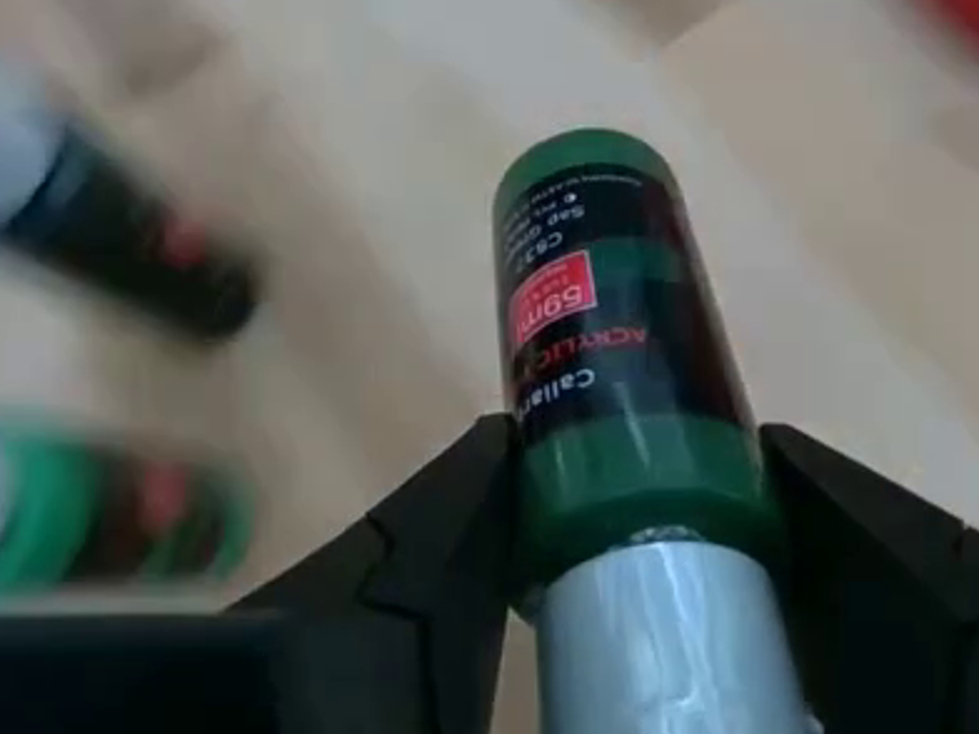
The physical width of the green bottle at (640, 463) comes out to 1.1 inches.
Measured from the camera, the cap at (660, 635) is 2.8 inches away.
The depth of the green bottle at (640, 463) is 3.2 inches.
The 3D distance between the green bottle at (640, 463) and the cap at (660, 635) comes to 0.7 inches.
